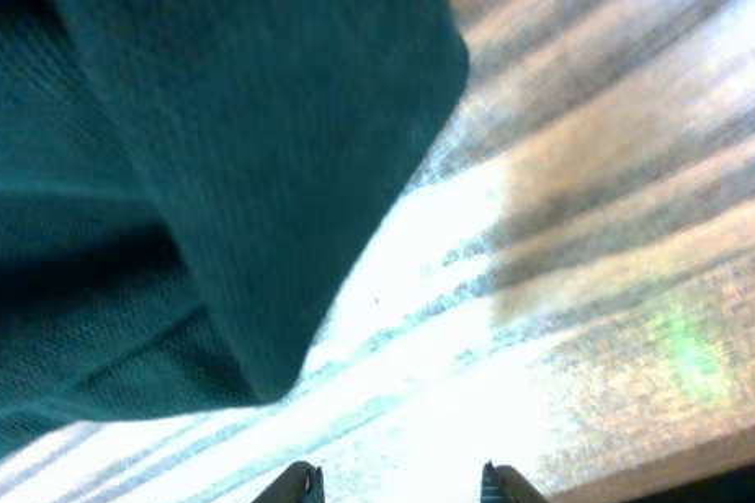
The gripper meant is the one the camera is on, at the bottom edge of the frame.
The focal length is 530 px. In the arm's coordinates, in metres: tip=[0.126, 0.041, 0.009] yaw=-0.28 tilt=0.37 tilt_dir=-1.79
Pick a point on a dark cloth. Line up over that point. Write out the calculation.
Dark cloth: at (154, 152)
Spot straight below the gripper: (399, 375)
Offset right in the picture ≈ -0.032 m
Offset up in the picture ≈ 0.055 m
Picture right, in the arm's axes = (cos(yaw), sin(yaw)) = (cos(-0.28), sin(-0.28)) = (0.961, -0.276)
Picture up, in the arm's axes = (-sin(yaw), cos(yaw)) = (0.276, 0.961)
Move = offset right × picture right + offset up × picture up = -0.032 × (0.961, -0.276) + 0.055 × (0.276, 0.961) = (-0.016, 0.062) m
New position = tip + move = (0.126, 0.041) + (-0.016, 0.062) = (0.110, 0.103) m
Distance to move = √((-0.016)² + 0.062²) = 0.064 m
Lined up already (within 0.02 m)? 0.064 ≥ 0.02, so no
